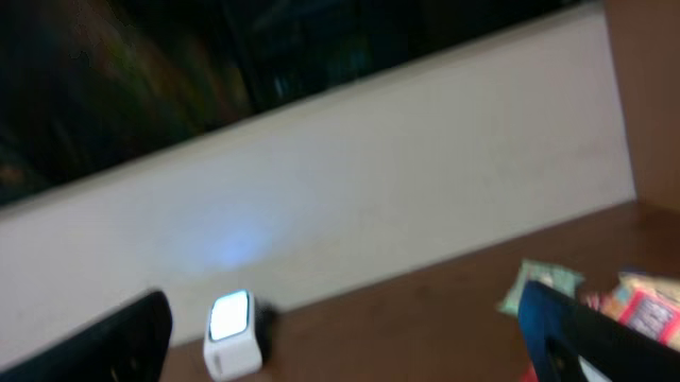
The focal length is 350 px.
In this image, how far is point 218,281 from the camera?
679mm

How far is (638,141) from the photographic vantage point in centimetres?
61.2

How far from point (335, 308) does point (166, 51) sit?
0.55 m

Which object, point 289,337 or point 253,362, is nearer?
point 253,362

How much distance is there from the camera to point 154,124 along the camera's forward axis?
631 millimetres

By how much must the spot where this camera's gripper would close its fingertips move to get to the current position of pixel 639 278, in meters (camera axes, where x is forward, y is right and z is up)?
(0.285, 0.337, -0.064)

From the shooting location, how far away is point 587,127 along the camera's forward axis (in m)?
0.63

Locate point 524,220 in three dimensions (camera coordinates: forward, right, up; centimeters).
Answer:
(66.5, 36.3, -5.9)

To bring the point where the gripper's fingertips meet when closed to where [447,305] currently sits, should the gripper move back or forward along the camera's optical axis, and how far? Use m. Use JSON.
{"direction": "forward", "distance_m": 0.450}

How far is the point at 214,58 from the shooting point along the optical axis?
0.61 metres

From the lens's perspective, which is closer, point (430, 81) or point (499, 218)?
point (430, 81)

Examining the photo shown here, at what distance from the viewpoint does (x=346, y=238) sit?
0.66m

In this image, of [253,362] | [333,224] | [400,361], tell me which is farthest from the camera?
[333,224]

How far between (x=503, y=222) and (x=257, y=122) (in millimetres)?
499

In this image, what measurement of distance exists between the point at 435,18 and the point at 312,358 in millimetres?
602

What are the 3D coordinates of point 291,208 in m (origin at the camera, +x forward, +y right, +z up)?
(0.646, -0.084, -0.035)

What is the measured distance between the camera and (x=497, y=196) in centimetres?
65.2

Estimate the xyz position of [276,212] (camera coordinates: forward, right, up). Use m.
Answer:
(0.647, -0.112, -0.044)

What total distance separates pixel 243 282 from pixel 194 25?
0.48 metres

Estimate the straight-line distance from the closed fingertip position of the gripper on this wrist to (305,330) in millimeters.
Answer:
558

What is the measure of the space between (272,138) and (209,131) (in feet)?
0.40

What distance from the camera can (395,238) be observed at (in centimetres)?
66.5

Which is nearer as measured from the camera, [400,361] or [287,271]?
[400,361]

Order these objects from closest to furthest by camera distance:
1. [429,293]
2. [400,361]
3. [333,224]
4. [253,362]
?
[400,361], [253,362], [429,293], [333,224]

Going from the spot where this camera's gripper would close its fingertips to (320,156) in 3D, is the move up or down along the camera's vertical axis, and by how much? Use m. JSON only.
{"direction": "up", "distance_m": 0.095}

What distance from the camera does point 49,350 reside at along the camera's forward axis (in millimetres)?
62

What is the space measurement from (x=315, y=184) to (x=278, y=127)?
120 millimetres
